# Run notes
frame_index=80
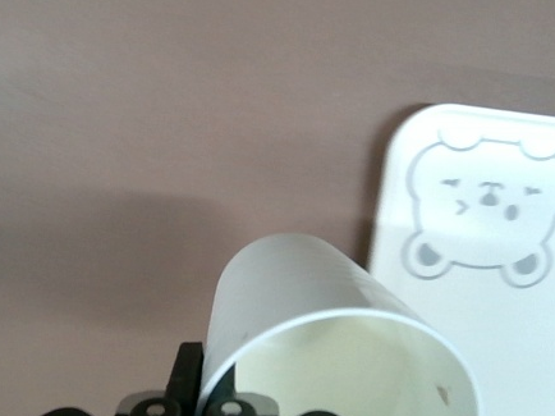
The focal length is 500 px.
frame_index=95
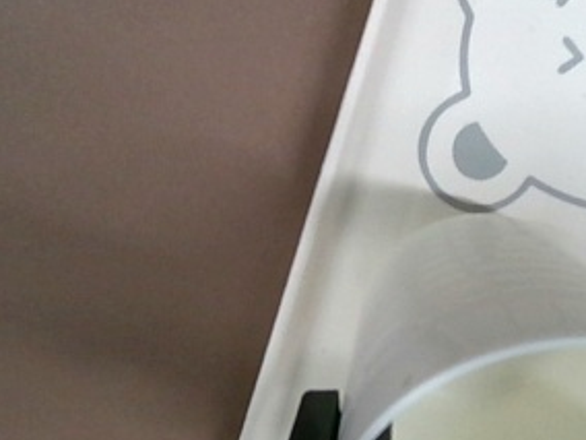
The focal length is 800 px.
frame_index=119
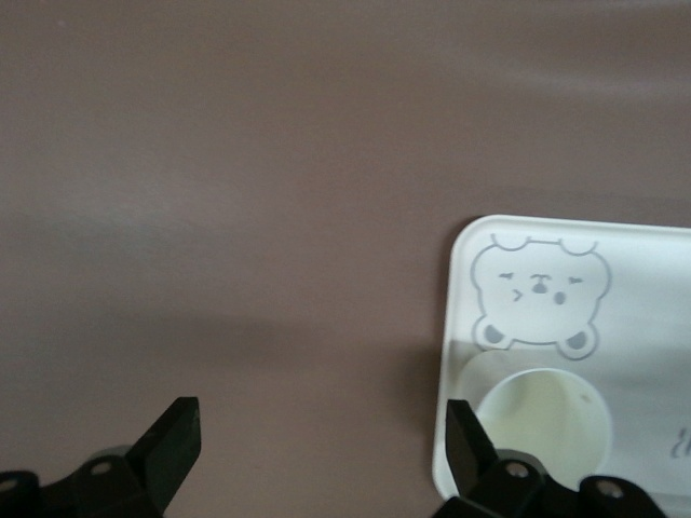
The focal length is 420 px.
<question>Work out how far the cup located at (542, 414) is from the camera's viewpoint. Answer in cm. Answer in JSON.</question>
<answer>{"estimate_cm": 30.8}</answer>
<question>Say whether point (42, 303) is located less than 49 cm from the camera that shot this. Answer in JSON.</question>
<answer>{"estimate": true}</answer>
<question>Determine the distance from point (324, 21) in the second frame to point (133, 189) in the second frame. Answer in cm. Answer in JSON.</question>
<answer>{"estimate_cm": 6.3}</answer>
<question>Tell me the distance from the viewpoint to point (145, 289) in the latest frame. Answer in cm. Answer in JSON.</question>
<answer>{"estimate_cm": 31.8}</answer>
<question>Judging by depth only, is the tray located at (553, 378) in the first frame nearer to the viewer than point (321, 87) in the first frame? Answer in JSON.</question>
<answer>{"estimate": false}</answer>
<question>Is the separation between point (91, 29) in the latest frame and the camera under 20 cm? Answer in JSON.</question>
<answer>{"estimate": false}</answer>
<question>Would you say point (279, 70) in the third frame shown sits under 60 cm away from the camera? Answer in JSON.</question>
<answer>{"estimate": true}</answer>
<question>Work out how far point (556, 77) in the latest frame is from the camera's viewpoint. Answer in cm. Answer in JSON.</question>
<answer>{"estimate_cm": 30.4}</answer>
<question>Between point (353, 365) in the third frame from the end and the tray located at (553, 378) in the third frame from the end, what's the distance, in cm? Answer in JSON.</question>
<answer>{"estimate_cm": 20.2}</answer>
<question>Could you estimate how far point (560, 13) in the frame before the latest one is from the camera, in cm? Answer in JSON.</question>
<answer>{"estimate_cm": 19.1}</answer>
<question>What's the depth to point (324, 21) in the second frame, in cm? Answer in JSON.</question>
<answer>{"estimate_cm": 19.4}</answer>
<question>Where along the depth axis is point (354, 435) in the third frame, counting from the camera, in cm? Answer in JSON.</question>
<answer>{"estimate_cm": 31.6}</answer>
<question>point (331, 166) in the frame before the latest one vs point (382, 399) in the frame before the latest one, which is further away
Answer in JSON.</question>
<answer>{"estimate": "point (331, 166) in the frame before the latest one"}</answer>
